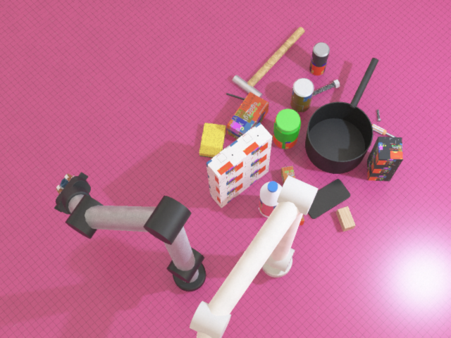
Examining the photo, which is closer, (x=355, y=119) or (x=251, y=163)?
(x=251, y=163)

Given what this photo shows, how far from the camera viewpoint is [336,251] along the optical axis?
205.9 centimetres

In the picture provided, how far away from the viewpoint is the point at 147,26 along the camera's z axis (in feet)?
7.699

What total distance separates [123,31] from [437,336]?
1412 mm

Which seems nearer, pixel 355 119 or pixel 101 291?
pixel 101 291

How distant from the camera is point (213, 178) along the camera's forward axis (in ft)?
6.262

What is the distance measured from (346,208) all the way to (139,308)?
2.262 feet

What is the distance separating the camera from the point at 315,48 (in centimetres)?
215.1

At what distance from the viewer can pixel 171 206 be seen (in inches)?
57.84

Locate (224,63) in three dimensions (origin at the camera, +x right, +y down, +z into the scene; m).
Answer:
(-0.004, -0.355, 2.290)

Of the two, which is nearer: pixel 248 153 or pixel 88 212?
pixel 88 212

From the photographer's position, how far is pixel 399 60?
2281 mm

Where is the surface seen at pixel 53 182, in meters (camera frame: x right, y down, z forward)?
(-0.546, 0.044, 2.154)

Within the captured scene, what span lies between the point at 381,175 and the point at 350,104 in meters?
0.239

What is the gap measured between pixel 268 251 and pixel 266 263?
1.110ft

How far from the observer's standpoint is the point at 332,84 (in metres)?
2.234

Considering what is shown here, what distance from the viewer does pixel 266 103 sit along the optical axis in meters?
2.156
